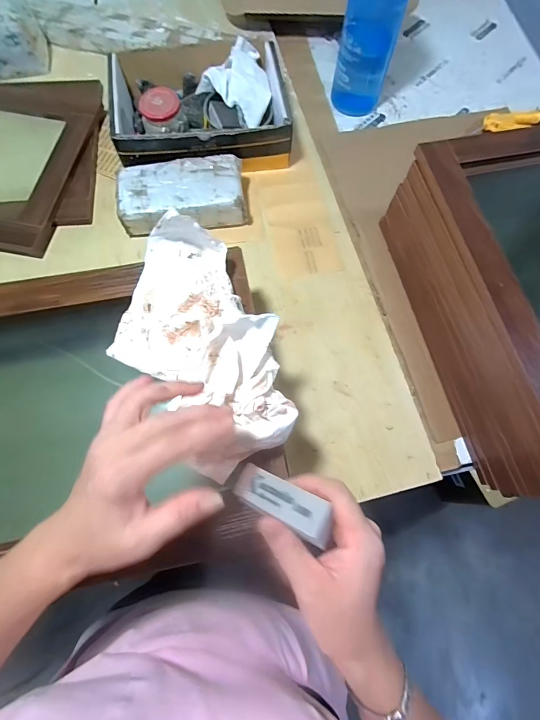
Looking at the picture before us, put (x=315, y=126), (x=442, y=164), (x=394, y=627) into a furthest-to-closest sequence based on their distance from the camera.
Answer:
(x=394, y=627) > (x=315, y=126) > (x=442, y=164)

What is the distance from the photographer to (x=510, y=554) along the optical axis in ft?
4.113

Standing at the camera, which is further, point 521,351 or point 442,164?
point 442,164

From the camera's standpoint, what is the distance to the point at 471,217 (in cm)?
45.0

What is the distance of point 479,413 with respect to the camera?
1.603 ft

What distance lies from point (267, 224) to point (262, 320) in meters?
0.324

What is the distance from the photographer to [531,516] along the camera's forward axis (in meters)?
1.300

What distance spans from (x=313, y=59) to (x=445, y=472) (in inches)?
36.16

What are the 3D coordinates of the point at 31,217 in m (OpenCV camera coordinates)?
(-0.412, -0.246, 0.606)

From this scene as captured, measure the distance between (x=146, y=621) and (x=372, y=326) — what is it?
48.0 cm

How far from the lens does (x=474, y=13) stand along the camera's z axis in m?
0.900

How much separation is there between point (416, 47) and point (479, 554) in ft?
5.117

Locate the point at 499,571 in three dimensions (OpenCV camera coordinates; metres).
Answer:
(0.816, 0.749, 1.245)

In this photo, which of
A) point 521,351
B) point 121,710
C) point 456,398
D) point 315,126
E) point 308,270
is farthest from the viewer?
point 315,126

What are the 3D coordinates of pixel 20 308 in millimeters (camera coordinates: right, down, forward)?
(-294, -61, 414)

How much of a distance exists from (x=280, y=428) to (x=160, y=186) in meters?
0.478

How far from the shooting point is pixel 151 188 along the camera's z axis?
1.927ft

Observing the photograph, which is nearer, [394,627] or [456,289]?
[456,289]

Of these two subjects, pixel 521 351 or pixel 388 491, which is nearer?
pixel 521 351

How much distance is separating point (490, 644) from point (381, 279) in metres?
1.371

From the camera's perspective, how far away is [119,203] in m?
0.577

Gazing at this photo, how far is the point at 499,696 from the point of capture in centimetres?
115.3

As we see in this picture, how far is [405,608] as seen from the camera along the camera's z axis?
1217 millimetres
